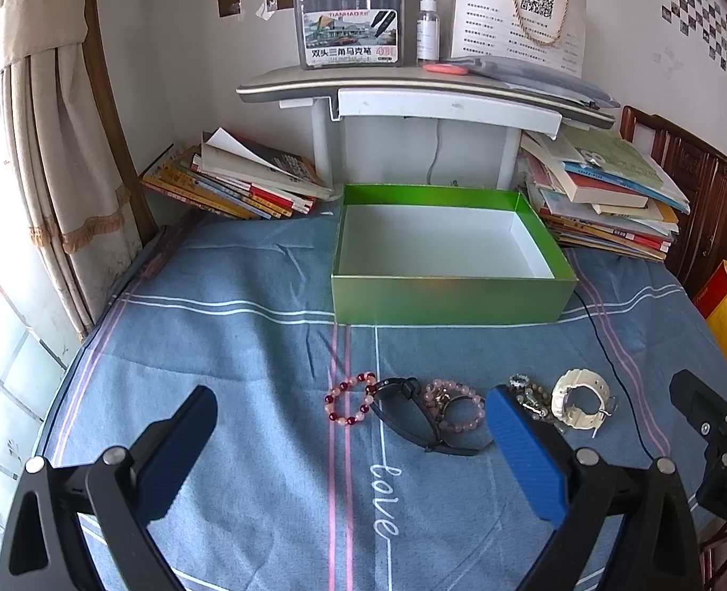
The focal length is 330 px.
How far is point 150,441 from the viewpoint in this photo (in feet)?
0.220

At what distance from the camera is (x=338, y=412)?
294 millimetres

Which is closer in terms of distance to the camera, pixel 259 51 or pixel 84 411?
pixel 84 411

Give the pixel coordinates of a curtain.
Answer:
[51,133]

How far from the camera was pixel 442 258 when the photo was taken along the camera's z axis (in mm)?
451

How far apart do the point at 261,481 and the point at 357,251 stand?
12.77 inches

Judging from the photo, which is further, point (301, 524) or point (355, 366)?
point (355, 366)

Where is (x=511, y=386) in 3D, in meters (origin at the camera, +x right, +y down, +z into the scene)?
(0.152, 0.092, 0.302)

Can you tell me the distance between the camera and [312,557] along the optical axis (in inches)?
7.70

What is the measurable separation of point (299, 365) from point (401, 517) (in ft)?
0.604

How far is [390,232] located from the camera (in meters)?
0.493

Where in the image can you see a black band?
(405, 420)

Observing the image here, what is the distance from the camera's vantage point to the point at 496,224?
0.494 metres

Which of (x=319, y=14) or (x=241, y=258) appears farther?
(x=241, y=258)

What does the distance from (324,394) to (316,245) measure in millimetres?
240

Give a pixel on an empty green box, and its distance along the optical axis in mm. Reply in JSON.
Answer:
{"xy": [453, 302], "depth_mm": 340}

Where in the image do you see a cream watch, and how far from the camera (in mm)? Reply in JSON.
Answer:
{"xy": [580, 406], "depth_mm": 281}

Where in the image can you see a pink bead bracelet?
(455, 411)

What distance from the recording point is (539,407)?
0.278m

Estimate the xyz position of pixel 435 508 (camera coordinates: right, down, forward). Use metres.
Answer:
(0.062, 0.178, 0.226)

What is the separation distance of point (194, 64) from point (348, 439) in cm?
66.6

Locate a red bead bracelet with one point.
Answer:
[349, 406]

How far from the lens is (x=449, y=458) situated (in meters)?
0.259
